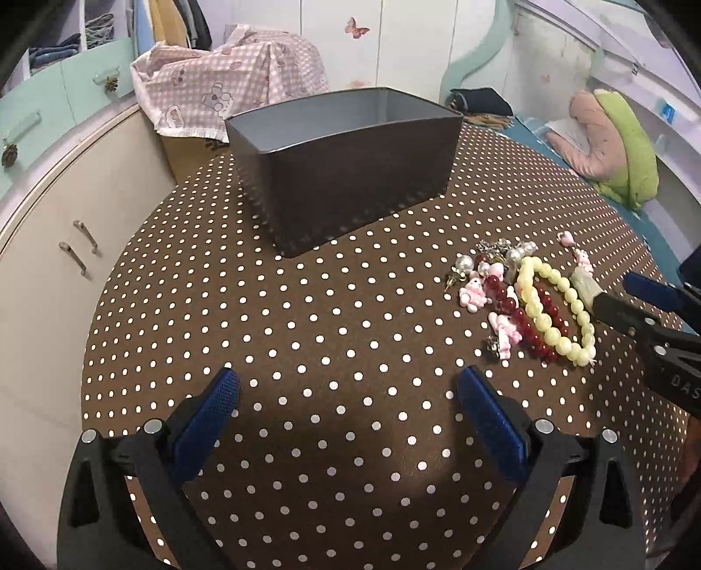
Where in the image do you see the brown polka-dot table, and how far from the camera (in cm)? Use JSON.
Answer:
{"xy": [333, 316], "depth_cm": 13.6}

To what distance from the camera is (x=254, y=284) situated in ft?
0.483

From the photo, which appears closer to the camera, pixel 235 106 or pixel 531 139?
pixel 235 106

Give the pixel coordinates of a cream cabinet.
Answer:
(48,228)

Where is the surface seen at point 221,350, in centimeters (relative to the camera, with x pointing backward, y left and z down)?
(-12.3, 6.5, 2.8)

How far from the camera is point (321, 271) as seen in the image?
153 mm

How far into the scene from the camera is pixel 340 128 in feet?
0.666

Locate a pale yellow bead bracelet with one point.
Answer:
[553,307]

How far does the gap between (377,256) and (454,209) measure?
8.1cm

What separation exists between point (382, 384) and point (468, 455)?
0.169 feet

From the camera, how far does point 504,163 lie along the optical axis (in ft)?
0.816

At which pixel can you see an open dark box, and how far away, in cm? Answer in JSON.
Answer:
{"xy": [346, 162], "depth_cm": 12.9}

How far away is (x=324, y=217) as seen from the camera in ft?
0.490

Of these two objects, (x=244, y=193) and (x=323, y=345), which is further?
(x=244, y=193)

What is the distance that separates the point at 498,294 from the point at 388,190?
0.301ft

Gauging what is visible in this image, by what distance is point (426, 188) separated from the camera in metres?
0.183

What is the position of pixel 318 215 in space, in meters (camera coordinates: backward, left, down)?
(-0.147, 0.019, -0.044)

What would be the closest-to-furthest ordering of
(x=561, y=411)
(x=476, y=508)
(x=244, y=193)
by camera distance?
(x=476, y=508) < (x=561, y=411) < (x=244, y=193)

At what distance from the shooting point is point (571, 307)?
0.134 metres

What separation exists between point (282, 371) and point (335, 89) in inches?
60.92

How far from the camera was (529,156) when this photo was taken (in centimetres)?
27.6
